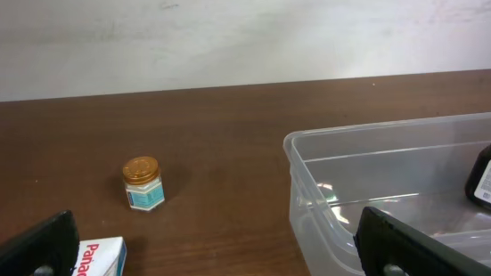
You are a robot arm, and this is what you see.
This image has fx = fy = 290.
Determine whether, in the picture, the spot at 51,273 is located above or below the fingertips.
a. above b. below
b
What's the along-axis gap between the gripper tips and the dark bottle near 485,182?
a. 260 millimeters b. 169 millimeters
b
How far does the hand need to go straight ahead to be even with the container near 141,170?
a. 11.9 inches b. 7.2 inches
b
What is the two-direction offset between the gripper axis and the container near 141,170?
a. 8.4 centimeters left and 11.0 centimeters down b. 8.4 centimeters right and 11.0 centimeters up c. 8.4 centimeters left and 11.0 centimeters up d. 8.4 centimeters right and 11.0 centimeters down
a
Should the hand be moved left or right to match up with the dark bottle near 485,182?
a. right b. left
a
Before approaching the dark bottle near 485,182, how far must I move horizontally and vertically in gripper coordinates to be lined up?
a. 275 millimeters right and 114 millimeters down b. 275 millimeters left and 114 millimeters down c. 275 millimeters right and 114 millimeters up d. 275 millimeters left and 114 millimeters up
a
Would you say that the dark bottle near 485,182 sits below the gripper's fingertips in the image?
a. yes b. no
b
